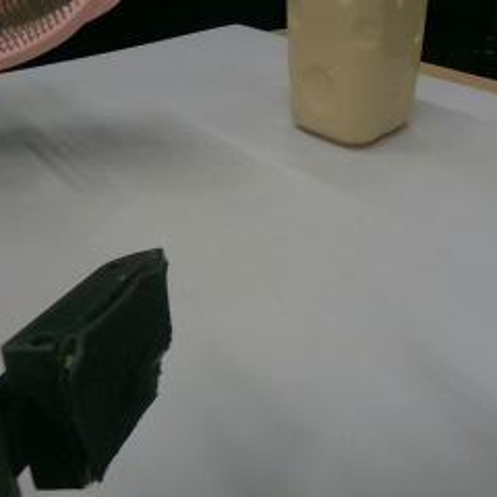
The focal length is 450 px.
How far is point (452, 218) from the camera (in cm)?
27.2
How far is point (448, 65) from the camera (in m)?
1.579
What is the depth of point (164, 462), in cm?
15.8
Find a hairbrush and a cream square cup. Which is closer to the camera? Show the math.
Hairbrush: pixel (9, 32), depth ≈ 25.6 cm
Cream square cup: pixel (355, 67), depth ≈ 30.1 cm
Compare the depths: 25.6 < 30.1
Closer: hairbrush
